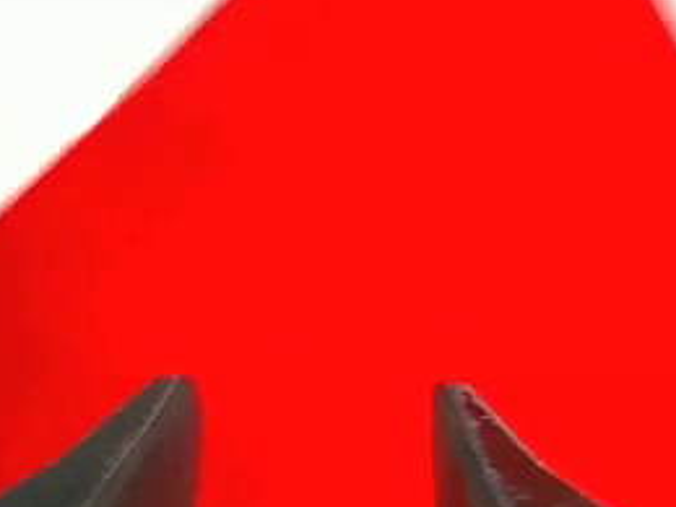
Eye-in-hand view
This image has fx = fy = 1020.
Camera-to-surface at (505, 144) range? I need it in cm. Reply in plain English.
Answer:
Its depth is about 29.0 centimeters.
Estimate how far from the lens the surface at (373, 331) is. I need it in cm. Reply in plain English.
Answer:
I'd estimate 28.2 centimeters.
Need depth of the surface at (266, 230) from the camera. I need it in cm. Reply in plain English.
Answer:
I'd estimate 26.6 centimeters.
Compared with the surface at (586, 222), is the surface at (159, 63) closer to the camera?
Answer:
Yes
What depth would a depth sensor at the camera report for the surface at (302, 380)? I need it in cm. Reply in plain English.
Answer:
Close to 27.6 centimeters.
